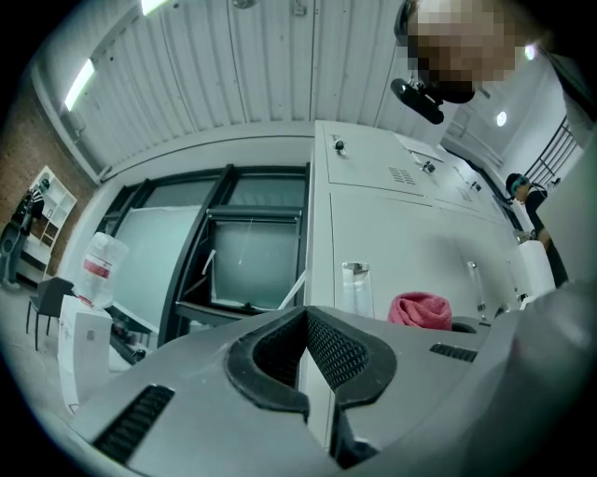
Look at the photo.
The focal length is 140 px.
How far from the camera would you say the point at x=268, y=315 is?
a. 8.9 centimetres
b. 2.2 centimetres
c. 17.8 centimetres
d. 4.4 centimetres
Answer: a
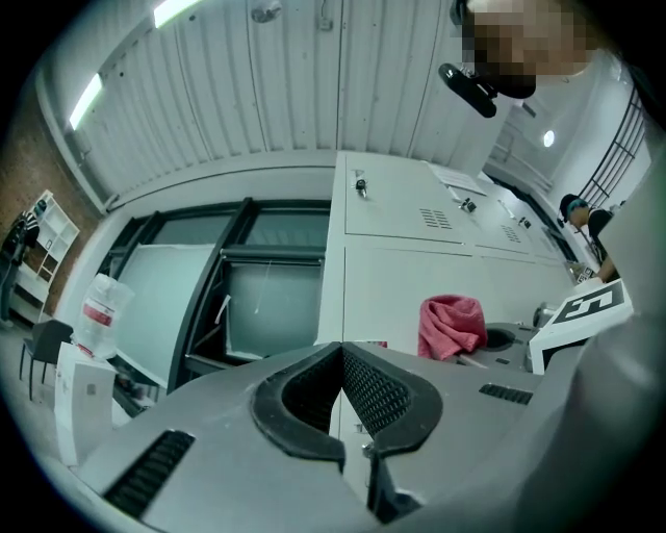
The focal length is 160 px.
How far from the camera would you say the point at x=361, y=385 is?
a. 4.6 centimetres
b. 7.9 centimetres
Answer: b
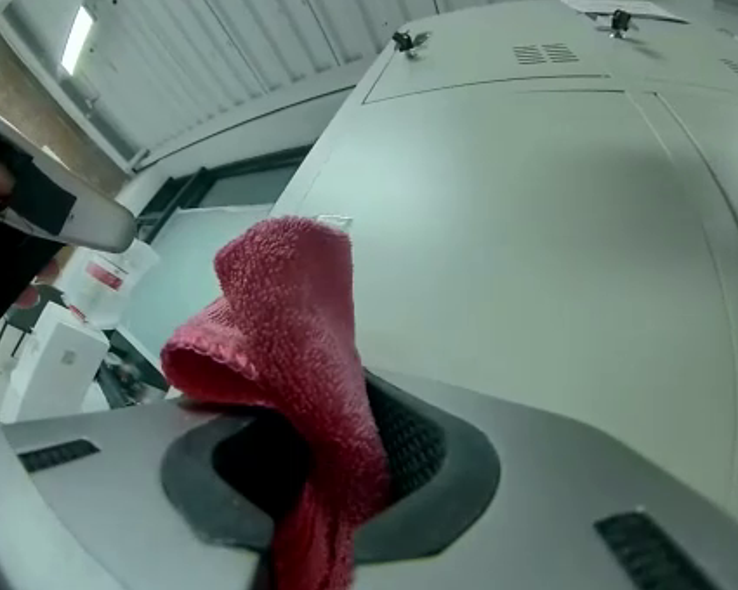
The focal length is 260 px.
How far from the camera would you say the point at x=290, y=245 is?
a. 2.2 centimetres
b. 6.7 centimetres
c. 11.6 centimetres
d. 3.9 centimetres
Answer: b
